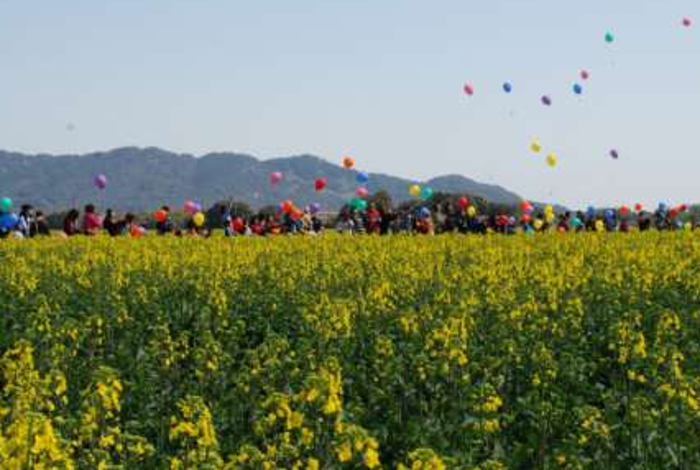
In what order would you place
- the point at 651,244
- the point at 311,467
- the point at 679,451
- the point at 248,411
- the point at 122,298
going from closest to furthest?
1. the point at 311,467
2. the point at 679,451
3. the point at 248,411
4. the point at 122,298
5. the point at 651,244

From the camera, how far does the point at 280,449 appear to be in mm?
6095

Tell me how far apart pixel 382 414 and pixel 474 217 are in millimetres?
39642

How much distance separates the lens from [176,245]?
26.1 meters

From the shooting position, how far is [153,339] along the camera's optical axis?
12.4 meters

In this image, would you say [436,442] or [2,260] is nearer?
[436,442]

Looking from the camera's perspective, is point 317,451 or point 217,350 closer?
point 317,451

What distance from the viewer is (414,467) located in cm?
509

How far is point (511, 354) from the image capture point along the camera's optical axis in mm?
10457

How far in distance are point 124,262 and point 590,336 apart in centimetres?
1082

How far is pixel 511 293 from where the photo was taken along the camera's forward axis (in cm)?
1462

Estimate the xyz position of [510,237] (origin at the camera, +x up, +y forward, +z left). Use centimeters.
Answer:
(-9, 3463, -566)

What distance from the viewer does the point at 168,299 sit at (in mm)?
15908

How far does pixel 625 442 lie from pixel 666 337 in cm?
350

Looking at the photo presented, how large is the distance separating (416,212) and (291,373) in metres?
49.7

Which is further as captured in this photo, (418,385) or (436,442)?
(418,385)

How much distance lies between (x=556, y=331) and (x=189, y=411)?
6.92 metres

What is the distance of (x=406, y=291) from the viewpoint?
15.5 metres

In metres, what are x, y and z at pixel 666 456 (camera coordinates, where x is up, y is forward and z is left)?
(-1.79, 7.91, -2.56)

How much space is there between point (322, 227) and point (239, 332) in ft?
115

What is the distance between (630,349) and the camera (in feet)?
33.9

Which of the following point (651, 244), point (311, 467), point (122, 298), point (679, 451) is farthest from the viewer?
point (651, 244)

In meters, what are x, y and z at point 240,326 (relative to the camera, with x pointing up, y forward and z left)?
(-1.12, 12.20, 1.33)
